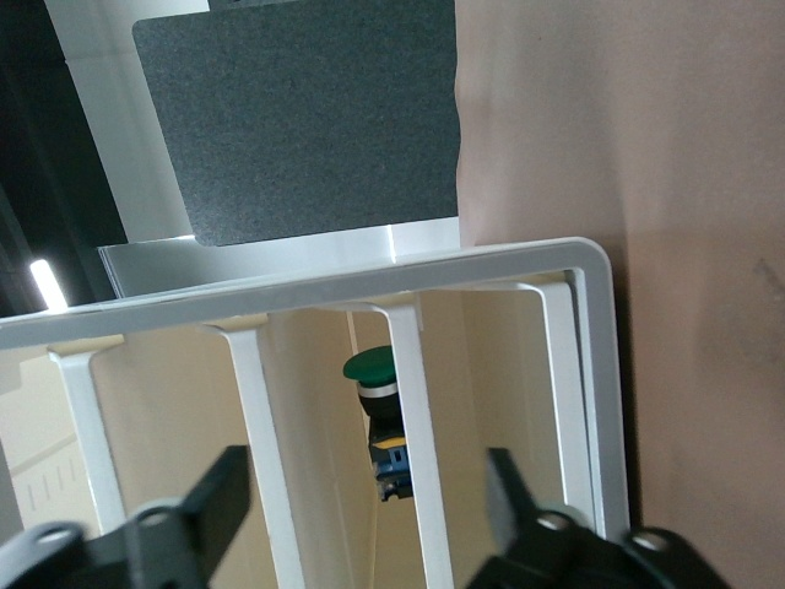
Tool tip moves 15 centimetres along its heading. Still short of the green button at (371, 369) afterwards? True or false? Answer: false
